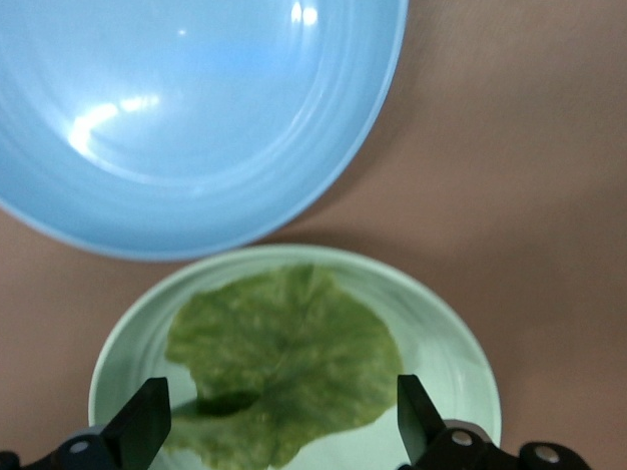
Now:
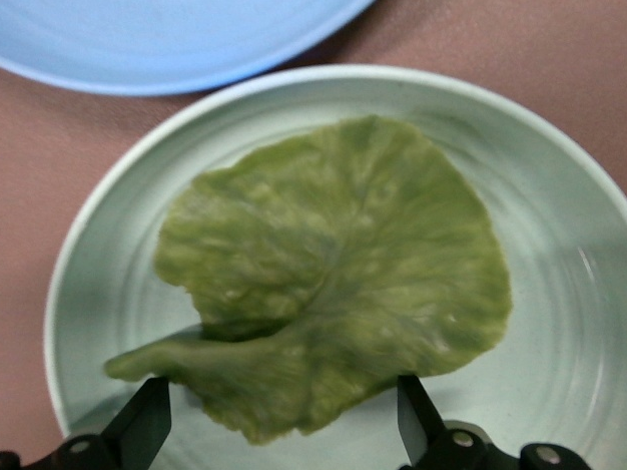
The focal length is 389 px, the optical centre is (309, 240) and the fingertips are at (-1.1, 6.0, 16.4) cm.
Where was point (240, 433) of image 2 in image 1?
out of view
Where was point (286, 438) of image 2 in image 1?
out of view
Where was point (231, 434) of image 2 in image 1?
out of view
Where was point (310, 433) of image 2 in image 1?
[280, 468]
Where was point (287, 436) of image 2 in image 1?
out of view
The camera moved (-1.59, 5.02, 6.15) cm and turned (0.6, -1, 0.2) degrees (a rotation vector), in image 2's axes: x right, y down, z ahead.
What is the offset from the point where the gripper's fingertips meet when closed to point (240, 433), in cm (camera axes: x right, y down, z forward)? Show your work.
Match in image 1: out of view, so can't triangulate
Depth by eye ≈ 15.5 cm
Right of the camera = (x - centre x) * depth / focal length = (240 - 309) * 15.5 / 389 = -2.7 cm
Down from the camera = (y - centre y) * depth / focal length = (433 - 240) * 15.5 / 389 = 7.7 cm
From the fingertips = (right, down, depth) - fingertips = (-2.7, 7.7, 15.5) - (-1.1, 6.0, 16.4) = (-1.6, 1.7, -0.9) cm
Would the fingertips close on that exact spot? maybe
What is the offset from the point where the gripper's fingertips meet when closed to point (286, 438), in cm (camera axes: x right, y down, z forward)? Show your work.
Match in image 1: out of view, so can't triangulate
Depth by eye ≈ 15.4 cm
Right of the camera = (x - centre x) * depth / focal length = (286 - 309) * 15.4 / 389 = -0.9 cm
Down from the camera = (y - centre y) * depth / focal length = (438 - 240) * 15.4 / 389 = 7.8 cm
From the fingertips = (right, down, depth) - fingertips = (-0.9, 7.8, 15.4) - (-1.1, 6.0, 16.4) = (0.2, 1.8, -1.0) cm
Would the fingertips close on that exact spot? no
